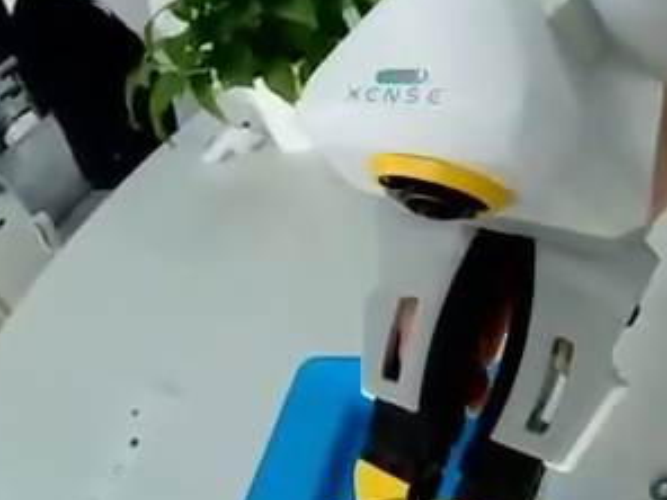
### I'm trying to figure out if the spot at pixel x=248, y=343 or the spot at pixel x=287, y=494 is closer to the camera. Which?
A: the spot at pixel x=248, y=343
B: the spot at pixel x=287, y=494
B

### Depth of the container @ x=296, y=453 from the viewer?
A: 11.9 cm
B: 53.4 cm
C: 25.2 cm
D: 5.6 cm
C

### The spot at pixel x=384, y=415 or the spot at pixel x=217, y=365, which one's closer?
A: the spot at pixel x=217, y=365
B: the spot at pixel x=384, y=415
B

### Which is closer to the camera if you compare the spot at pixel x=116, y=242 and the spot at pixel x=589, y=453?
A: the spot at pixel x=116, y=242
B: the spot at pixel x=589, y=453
B

